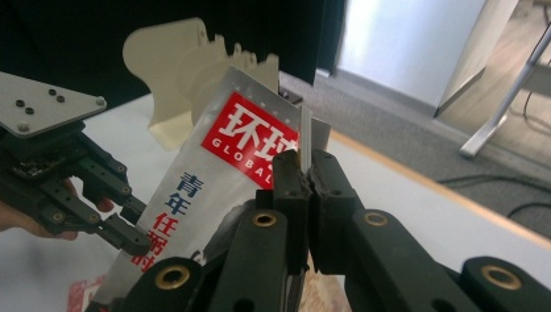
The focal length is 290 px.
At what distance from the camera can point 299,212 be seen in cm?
7.9

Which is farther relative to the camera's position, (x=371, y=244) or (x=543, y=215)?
(x=543, y=215)

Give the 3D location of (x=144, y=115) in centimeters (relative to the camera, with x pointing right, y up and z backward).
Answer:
(-26.5, 8.3, -57.8)

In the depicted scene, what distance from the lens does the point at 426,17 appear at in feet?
4.75

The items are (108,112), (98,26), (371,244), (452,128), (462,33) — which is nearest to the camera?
(371,244)

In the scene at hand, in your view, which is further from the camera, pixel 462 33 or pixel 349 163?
pixel 462 33

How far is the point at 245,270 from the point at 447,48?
175.6 cm

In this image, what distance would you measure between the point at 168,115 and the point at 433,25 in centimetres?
146.8

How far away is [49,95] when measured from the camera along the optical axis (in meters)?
0.19

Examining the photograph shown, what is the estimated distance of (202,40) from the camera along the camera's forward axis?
478 mm

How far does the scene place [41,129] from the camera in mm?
181

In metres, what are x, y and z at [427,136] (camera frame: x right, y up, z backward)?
(0.839, 0.109, -1.571)

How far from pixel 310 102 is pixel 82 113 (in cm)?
169.6

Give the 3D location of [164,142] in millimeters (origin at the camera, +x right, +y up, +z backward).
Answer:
(-198, 23, -509)

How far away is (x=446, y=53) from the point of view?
147.5 centimetres

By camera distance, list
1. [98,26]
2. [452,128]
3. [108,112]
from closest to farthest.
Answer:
[108,112], [98,26], [452,128]

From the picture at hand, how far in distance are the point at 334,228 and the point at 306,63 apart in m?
1.56

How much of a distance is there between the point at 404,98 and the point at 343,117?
0.41m

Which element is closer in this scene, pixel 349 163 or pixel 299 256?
pixel 299 256

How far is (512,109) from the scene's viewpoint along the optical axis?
5.819 ft

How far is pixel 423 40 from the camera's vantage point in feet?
4.96

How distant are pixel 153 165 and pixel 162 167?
0.057 ft

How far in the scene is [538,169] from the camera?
4.548ft
